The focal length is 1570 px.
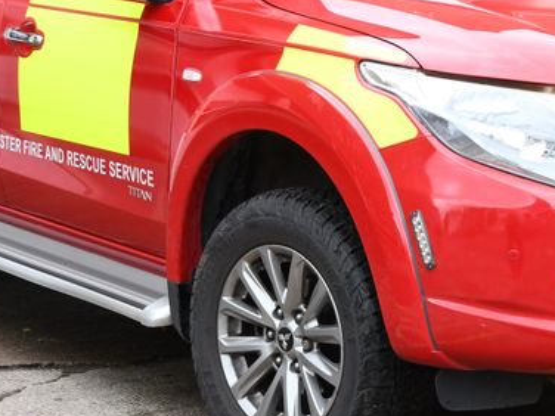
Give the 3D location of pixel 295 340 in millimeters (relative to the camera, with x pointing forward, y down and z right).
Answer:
(4134, 347, 49)

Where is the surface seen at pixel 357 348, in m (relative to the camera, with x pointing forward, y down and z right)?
(3.89, 0.35, 0.20)

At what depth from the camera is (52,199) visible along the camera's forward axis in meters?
5.27

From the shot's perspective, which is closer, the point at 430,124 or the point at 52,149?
the point at 430,124

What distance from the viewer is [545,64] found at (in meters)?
3.75

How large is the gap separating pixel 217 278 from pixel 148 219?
0.52m

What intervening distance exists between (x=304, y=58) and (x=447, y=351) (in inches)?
35.0

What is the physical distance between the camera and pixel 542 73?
147 inches

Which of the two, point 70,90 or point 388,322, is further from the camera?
point 70,90

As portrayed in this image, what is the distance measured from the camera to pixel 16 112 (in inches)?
210

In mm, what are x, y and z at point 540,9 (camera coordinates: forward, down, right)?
(4234, -542, 720)

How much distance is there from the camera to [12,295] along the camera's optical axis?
6753mm

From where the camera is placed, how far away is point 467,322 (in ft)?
12.1

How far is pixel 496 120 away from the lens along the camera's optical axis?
371 cm

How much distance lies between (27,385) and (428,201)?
2.09 meters

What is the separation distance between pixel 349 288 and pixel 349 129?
396 millimetres

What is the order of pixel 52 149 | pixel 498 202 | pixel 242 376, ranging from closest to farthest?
pixel 498 202 → pixel 242 376 → pixel 52 149

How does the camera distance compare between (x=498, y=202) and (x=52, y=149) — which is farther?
(x=52, y=149)

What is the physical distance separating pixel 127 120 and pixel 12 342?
1461 millimetres

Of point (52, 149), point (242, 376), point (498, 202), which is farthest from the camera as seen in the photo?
point (52, 149)

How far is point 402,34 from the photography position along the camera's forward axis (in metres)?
3.92

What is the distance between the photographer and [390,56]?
3.87 m

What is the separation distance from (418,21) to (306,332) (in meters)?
0.86
